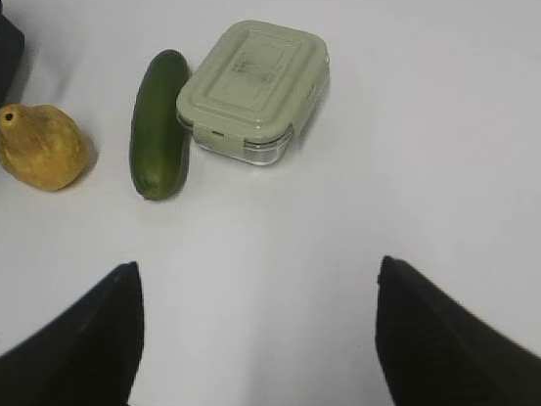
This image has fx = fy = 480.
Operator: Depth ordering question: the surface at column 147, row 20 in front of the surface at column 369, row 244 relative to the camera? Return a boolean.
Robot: false
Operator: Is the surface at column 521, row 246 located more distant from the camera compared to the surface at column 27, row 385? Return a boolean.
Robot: true
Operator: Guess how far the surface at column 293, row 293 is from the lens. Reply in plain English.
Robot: It's 373 millimetres away.
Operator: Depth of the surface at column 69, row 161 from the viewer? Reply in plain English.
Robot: Approximately 402 millimetres.
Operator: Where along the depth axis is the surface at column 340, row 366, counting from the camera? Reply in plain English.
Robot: The camera is 343 millimetres from the surface at column 340, row 366.
